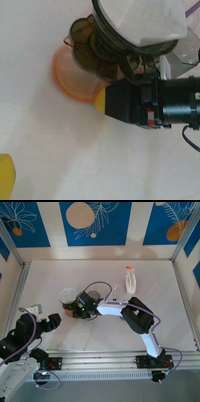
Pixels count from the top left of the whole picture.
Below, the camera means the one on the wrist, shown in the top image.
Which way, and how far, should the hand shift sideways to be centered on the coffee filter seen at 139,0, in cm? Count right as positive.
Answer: 2.3
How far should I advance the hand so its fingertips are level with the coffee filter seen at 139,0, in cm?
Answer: 14.6
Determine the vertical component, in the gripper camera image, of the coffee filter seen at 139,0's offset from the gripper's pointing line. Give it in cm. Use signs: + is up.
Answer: 5.1
